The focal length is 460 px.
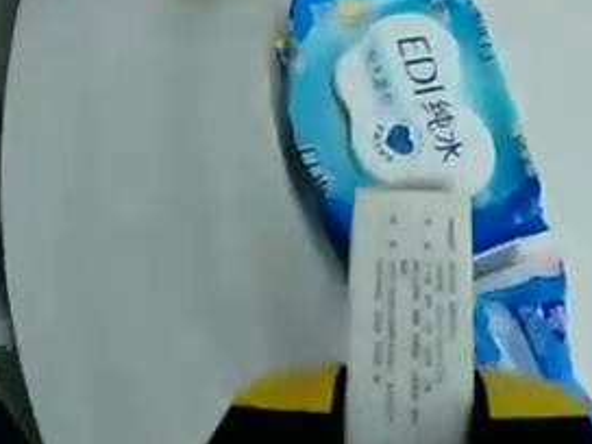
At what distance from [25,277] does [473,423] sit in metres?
0.280

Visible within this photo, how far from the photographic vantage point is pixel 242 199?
0.259 metres

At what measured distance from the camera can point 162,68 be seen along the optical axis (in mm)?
282

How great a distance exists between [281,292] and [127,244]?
0.316 ft

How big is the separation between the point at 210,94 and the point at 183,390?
0.174m

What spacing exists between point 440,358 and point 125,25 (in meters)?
0.305

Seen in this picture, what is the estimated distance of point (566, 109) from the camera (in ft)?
0.821

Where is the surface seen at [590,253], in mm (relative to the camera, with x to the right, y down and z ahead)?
(172, 24, 232)

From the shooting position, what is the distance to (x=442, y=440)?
0.279ft

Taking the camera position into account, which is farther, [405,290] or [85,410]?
[85,410]

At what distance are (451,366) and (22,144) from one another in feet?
1.020

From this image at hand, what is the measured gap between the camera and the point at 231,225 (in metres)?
0.257

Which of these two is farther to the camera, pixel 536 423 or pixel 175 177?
pixel 175 177

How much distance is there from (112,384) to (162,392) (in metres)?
0.033

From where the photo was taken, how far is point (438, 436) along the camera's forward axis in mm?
85

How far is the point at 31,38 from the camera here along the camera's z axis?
0.995ft

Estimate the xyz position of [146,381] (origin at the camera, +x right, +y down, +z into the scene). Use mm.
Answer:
(-89, 92, 245)

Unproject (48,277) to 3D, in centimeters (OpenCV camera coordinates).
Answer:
(-16.0, 3.9, 26.3)

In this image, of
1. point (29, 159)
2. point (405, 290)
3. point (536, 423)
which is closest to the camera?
point (536, 423)

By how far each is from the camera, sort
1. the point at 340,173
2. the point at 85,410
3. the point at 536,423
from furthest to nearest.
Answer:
1. the point at 85,410
2. the point at 340,173
3. the point at 536,423

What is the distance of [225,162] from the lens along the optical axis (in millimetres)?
265

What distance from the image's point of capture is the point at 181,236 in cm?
25.9
